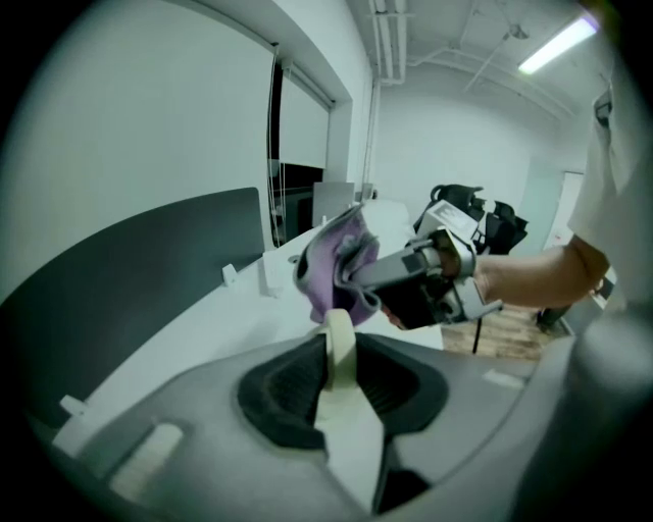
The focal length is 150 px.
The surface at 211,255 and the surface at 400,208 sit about 2.018 m from each other.
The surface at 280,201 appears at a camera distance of 0.845 m.
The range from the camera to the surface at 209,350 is 0.236 m.
